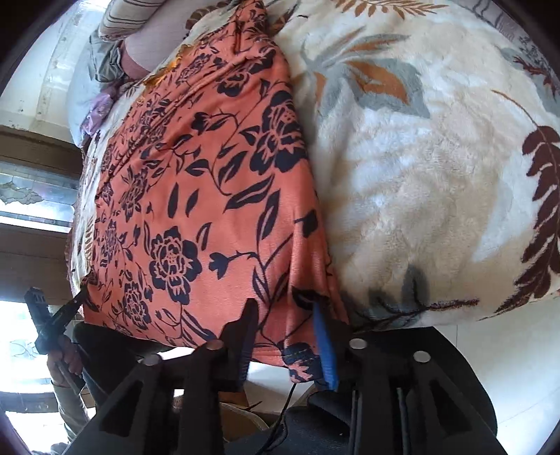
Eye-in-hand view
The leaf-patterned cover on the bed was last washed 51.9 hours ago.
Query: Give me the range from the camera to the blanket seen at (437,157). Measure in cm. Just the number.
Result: 8.3
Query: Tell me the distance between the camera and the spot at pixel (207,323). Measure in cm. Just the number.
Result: 16.4
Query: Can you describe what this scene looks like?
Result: A wide-angle view looks down at a bed with a cream cover that has a leaf pattern. A folded reddish-orange cloth with dark flowers lies on it, and more fabric is piled toward the top. Black gripper parts show at the bottom, and a hand holding a dark device is at the left edge.
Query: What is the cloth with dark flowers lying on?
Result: The bed with the leaf-patterned cover.
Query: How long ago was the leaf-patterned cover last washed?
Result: It was last washed 51.9 hours ago.
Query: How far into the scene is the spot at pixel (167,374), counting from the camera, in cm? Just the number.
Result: 6.2
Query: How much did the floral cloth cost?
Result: Can't tell from the photo.
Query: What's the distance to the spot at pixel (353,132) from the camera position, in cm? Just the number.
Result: 10.6
